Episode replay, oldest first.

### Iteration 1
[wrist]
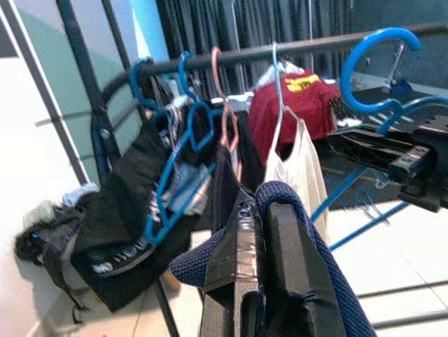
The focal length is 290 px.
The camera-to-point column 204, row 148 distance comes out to 446 mm.

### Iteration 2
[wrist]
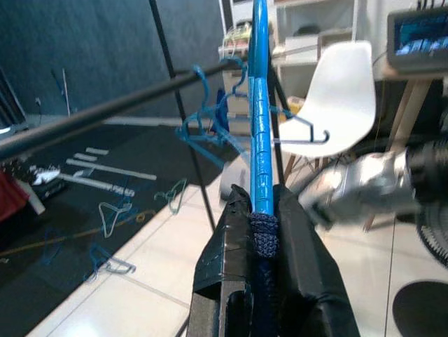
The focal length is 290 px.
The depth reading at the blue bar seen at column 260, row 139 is 112 mm.
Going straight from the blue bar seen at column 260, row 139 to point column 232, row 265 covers 60 mm.
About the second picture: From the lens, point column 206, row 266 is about 68 mm away.

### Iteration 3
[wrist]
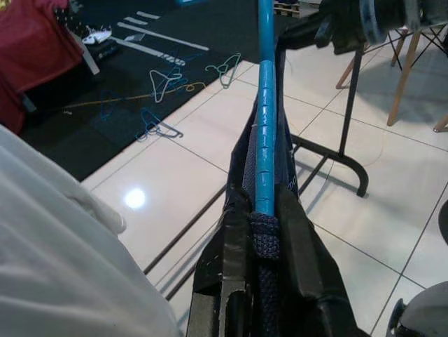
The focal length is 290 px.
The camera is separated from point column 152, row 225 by 986 mm.
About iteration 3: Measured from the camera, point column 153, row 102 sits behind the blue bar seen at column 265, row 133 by 1293 mm.
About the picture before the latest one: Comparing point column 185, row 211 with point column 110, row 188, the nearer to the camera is point column 185, row 211.
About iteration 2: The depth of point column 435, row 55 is 939 mm.
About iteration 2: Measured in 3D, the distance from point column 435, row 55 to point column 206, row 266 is 1185 mm.
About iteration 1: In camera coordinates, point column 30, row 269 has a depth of 1015 mm.
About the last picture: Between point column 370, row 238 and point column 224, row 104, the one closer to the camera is point column 370, row 238.
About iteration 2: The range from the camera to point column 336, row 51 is 1301 mm.
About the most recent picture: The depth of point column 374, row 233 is 892 mm.
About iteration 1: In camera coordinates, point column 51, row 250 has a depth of 989 mm.
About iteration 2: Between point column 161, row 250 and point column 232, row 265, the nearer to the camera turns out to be point column 232, row 265.
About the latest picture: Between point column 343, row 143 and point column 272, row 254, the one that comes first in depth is point column 272, row 254.
